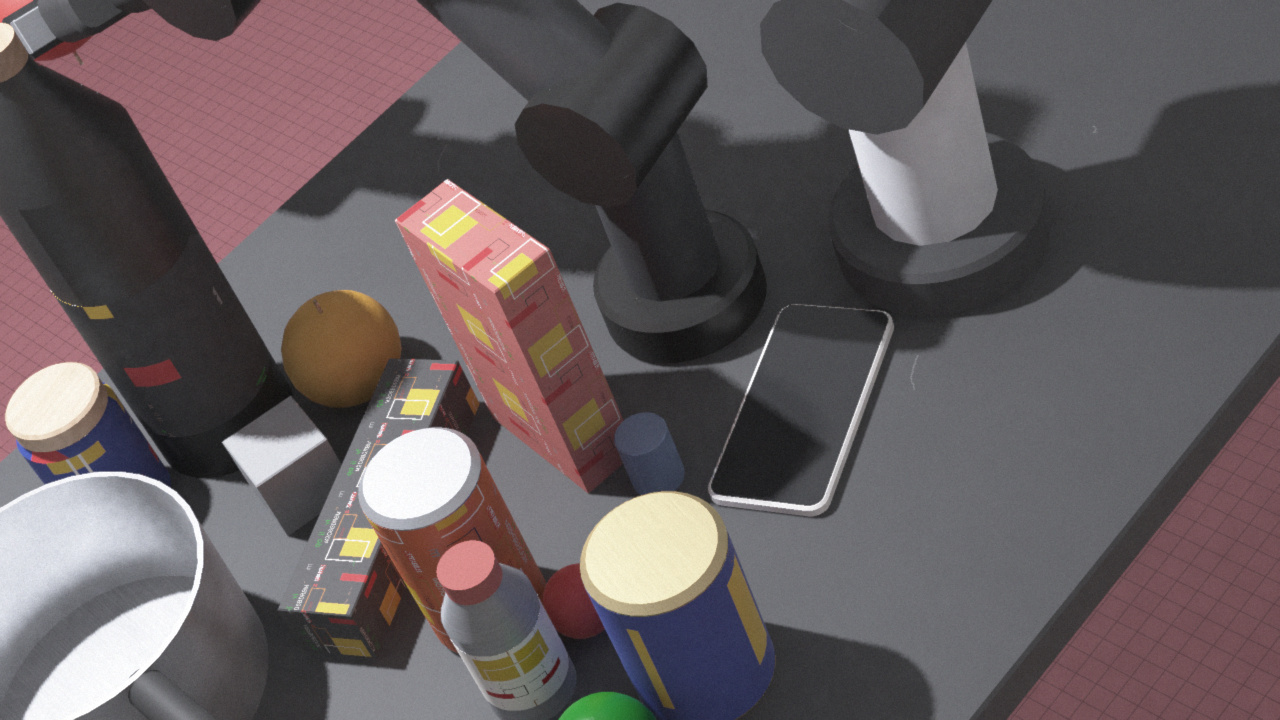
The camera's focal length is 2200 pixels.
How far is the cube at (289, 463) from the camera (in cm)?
127.7
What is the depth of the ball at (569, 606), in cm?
114.6
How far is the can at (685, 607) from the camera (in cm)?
106.3
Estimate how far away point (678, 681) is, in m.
1.077
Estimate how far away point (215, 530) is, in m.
1.301
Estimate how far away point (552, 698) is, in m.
1.137
